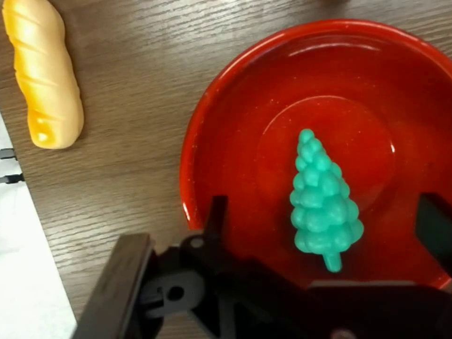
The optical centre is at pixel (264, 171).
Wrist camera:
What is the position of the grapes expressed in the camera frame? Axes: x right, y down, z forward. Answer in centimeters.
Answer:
[3.8, 2.4, 21.2]
